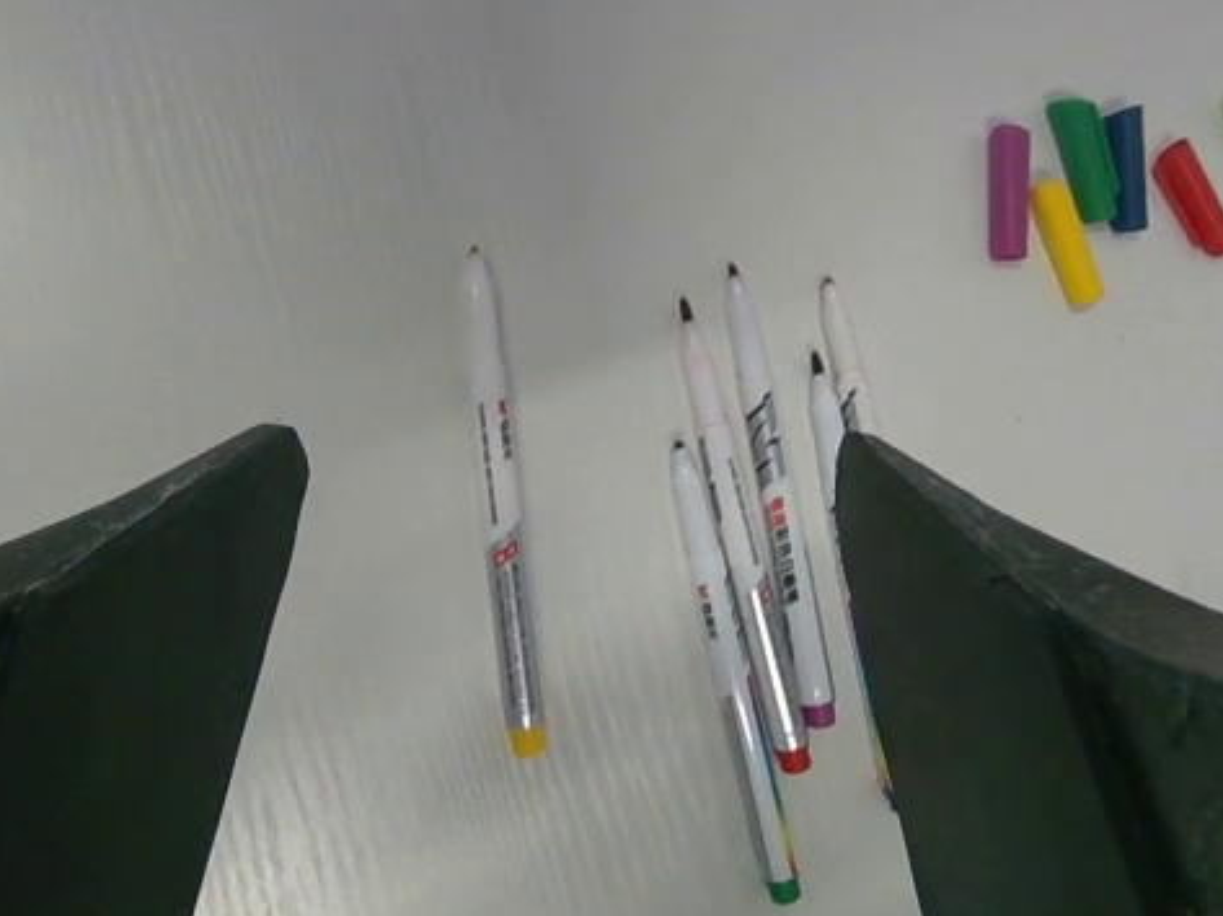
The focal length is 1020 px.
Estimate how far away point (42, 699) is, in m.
0.084
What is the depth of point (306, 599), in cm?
24.5
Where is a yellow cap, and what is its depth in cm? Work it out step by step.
Location: (1053, 200)
Endpoints: (1044, 181), (1089, 303)
Size in pixels = √((1089 - 1044)² + (303 - 181)²) = 130 px
Real size ≈ 4.2 cm
Depth = focal length · real size / size in pixels = 1020 · 4.2 / 130 = 33.0 cm
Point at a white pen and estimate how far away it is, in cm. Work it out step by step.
Location: (789, 544)
Endpoints: (734, 264), (821, 727)
Size in pixels = √((821 - 734)² + (727 - 264)²) = 471 px
Real size ≈ 13.2 cm
Depth = focal length · real size / size in pixels = 1020 · 13.2 / 471 = 28.6 cm
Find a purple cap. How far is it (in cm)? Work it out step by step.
Location: (1007, 141)
Endpoints: (1009, 122), (1009, 260)
Size in pixels = 260 - 122 = 138 px
Real size ≈ 4.3 cm
Depth = focal length · real size / size in pixels = 1020 · 4.3 / 138 = 31.8 cm
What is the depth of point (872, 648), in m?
0.128
